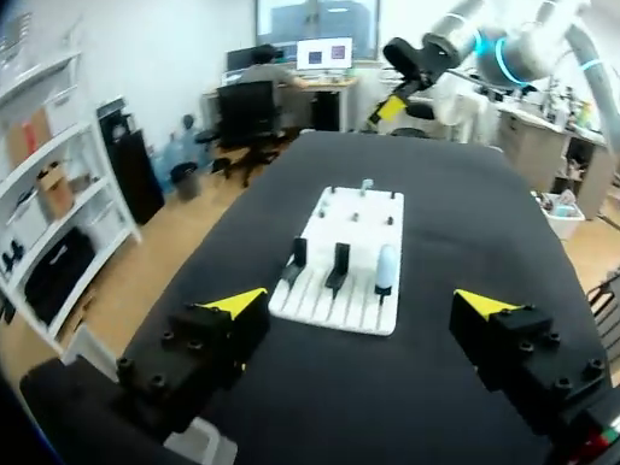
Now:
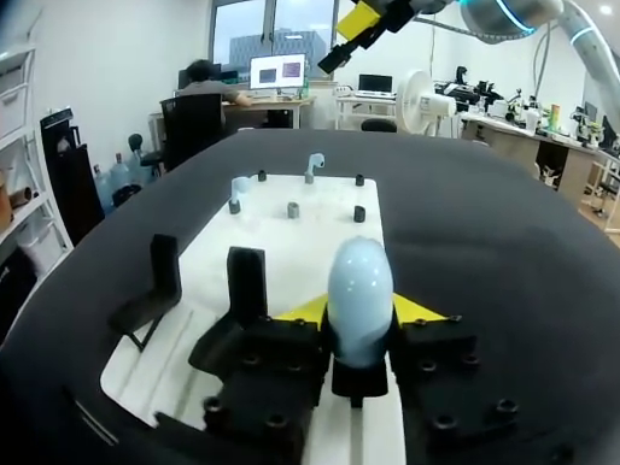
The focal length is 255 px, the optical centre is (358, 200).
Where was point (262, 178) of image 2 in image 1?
[333, 191]
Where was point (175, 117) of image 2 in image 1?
[231, 103]
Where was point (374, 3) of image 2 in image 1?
[404, 94]
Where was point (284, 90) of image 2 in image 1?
[331, 71]
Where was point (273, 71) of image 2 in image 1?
[320, 53]
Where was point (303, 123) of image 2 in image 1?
[350, 103]
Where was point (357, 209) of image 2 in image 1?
[389, 218]
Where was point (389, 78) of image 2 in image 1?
hidden
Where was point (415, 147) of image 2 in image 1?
[441, 157]
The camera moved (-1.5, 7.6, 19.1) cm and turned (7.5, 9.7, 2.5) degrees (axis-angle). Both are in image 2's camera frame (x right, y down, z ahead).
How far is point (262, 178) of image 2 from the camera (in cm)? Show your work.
In image 1: (333, 191)
Lens distortion: small
Without the rotation = (333, 191) rotated by (-7.5, -9.7, -2.5) degrees = (288, 227)
Disparity in y = 227 - 178 = 49 px
Pixels from centre = 227 - 200 = 27 px
Depth = (focal length * move down - pixels from centre * move ahead) / disparity = (255 * 7.6 - 27 * 19.1) / 49 = (1938 - 515.7) / 49 = 1422.3 / 49 = 29.0 cm
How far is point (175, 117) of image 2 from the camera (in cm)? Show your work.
In image 1: (231, 103)
Lens distortion: too large to triangulate
Estimated depth ≈ 124.4 cm
